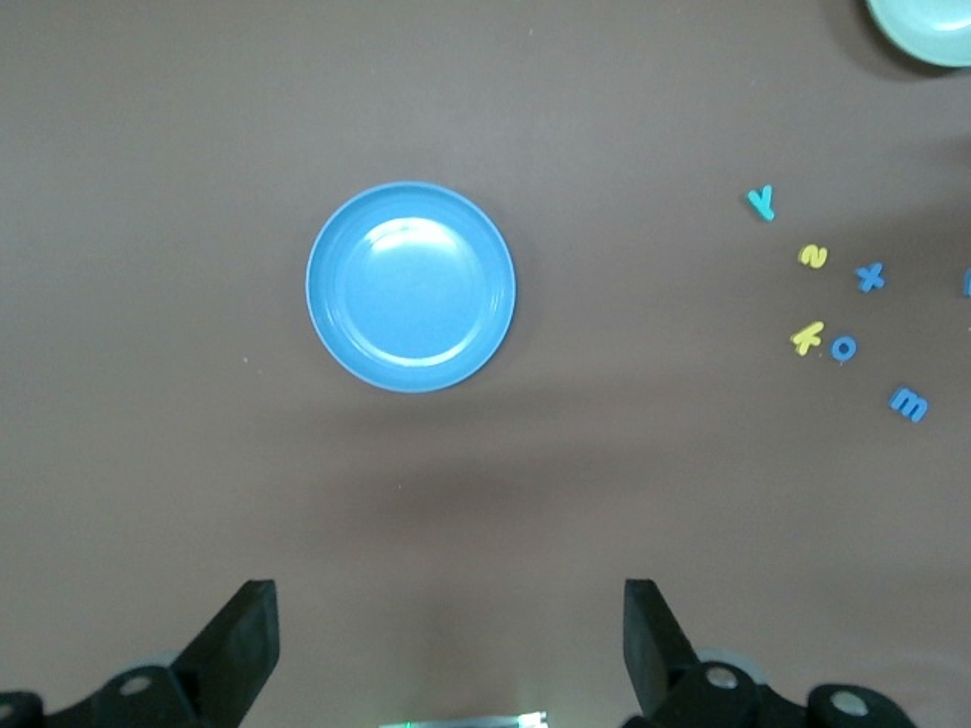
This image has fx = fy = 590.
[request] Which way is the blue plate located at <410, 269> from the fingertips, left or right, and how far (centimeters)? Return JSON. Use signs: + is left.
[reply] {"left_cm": 6.8}
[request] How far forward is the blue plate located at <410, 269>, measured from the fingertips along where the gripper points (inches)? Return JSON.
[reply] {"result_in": 16.4}
